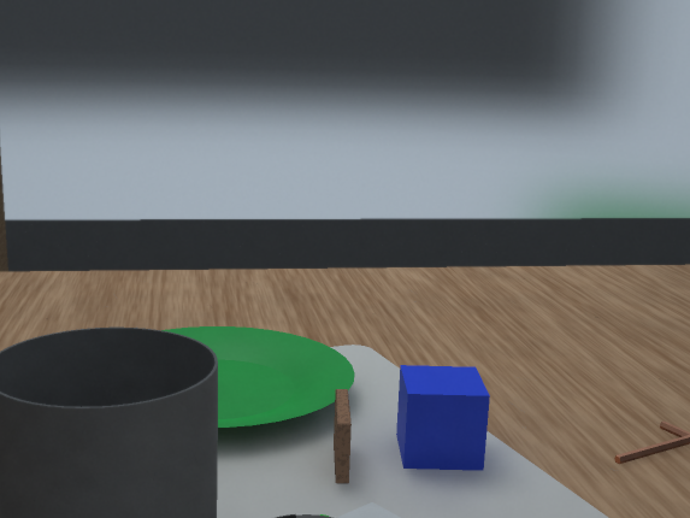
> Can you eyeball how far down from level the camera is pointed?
14°.
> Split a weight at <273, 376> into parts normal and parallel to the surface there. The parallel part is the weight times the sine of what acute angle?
1°.
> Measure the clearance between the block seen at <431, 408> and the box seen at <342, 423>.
3.5cm.
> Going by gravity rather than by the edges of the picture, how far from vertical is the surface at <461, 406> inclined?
0°.
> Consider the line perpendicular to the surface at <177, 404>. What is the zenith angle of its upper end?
90°.
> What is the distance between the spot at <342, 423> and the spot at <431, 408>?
6.0cm.
